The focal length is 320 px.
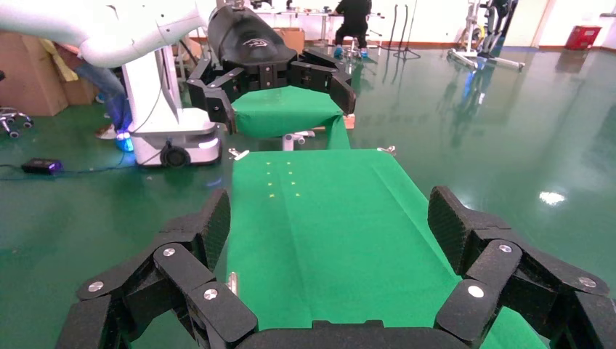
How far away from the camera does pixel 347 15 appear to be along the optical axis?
13.883 feet

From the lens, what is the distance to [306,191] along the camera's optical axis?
93.5cm

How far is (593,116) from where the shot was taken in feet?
9.631

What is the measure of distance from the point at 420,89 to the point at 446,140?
1.231 m

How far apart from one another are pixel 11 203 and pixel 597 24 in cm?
732.0

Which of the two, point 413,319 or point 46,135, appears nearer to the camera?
point 413,319

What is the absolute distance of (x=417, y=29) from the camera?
16.160ft

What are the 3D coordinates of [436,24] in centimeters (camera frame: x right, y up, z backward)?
(197.6, 239.4, -490.2)

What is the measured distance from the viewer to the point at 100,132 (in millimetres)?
2383

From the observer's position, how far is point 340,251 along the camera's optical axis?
73.4 cm

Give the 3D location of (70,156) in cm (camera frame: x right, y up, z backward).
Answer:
(-164.1, 14.6, -214.6)

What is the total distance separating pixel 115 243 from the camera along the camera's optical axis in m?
1.475

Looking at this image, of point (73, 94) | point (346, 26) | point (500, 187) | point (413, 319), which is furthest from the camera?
point (346, 26)

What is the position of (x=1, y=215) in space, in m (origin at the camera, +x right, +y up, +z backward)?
(-1.608, -0.195, -1.635)

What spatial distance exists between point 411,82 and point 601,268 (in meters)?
2.758

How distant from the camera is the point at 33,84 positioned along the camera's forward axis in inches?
101.28

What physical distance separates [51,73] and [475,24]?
517.0 centimetres

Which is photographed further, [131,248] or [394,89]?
[394,89]

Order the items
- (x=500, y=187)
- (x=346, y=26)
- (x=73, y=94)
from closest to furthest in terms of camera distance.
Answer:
(x=500, y=187) → (x=73, y=94) → (x=346, y=26)

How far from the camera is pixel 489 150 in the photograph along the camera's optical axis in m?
2.424

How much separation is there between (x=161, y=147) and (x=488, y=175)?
7.022 ft

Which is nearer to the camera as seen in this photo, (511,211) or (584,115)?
(511,211)

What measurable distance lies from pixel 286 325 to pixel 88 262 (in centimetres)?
122.9
